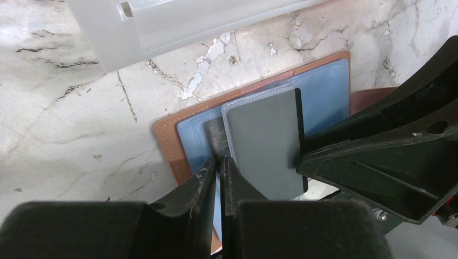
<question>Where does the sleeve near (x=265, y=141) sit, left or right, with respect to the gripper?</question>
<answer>Right, judging by the image.</answer>
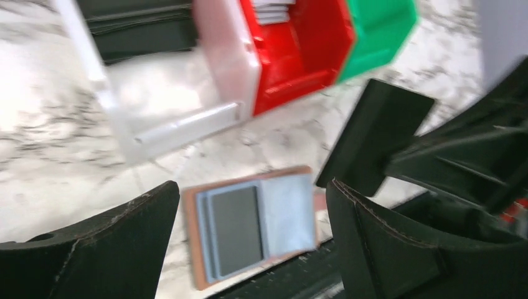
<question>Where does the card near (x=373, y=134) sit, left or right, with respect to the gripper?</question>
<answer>Right, judging by the image.</answer>
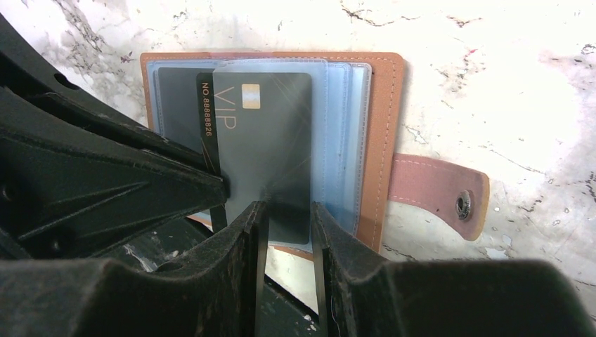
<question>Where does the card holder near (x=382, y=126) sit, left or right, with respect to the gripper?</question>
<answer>Right, judging by the image.</answer>
